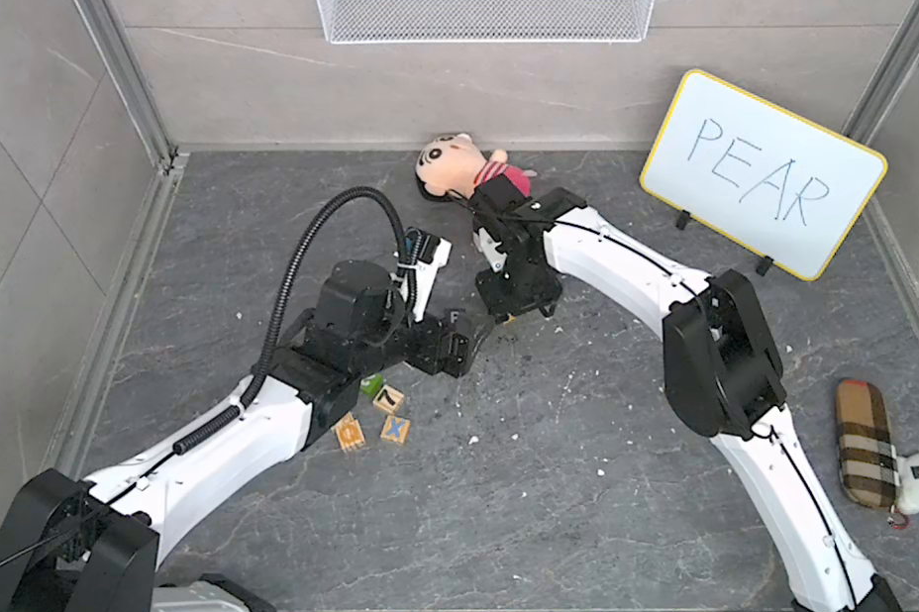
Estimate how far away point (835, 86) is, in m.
1.18
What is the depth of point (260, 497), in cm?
86.9
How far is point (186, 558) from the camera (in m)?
0.82
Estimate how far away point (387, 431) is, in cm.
90.7
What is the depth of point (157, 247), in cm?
111.7
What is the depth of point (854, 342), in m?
1.01
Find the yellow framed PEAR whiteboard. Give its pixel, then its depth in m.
(796, 193), 1.019 m
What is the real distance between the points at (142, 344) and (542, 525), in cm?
59.1
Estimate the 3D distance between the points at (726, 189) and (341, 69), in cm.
62.5
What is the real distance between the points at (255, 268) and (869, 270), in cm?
92.1
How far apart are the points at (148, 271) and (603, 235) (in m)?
0.72
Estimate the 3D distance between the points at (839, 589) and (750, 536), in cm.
19.9
